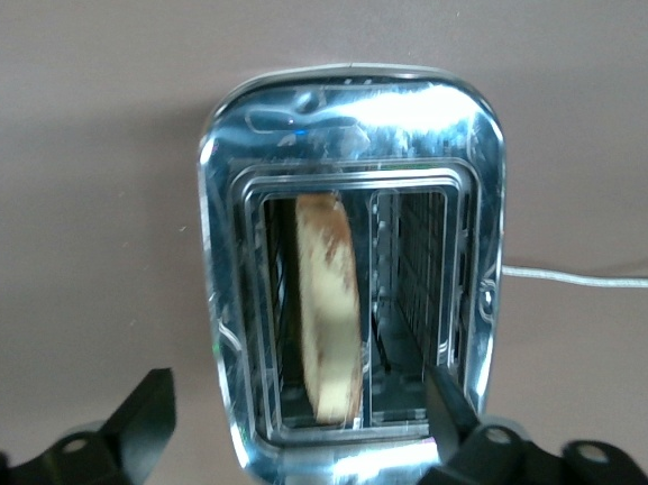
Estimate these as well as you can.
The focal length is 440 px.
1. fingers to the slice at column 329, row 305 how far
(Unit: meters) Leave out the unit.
0.037
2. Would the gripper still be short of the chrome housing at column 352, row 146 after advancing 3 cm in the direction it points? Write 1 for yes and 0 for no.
1
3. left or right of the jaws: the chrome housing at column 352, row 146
right
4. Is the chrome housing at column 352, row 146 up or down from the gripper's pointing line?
up
